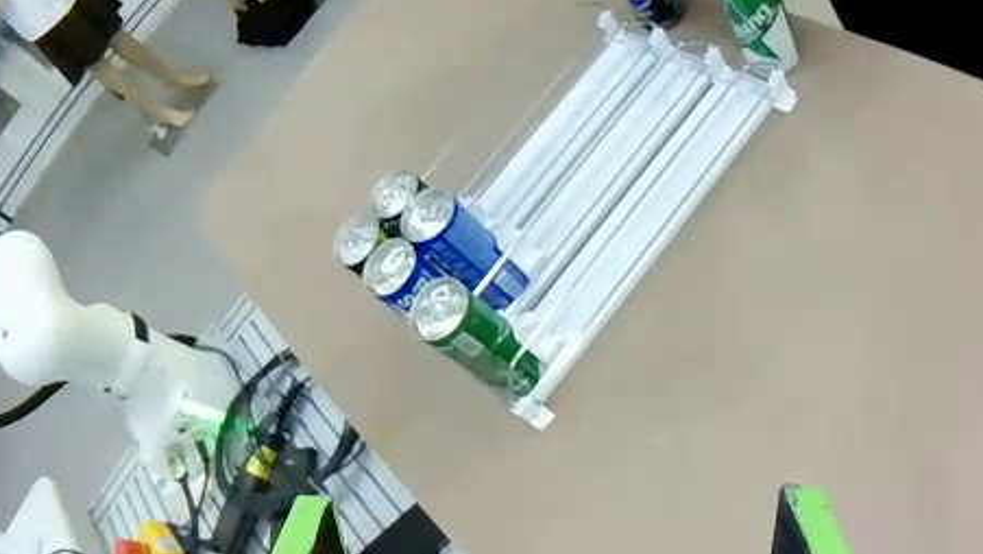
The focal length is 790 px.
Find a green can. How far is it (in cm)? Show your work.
Pixel: (452, 321)
Edges: (460, 363), (495, 312)
Apparent size = √((495 − 460)² + (363 − 312)²) = 62 px
Real size ≈ 4.7 cm
Distance from the camera = focal length × real size ÷ apparent size = 790 × 4.7 ÷ 62 = 59.9 cm
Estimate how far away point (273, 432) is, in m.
0.980
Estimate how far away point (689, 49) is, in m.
0.785
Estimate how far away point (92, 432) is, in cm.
254.0
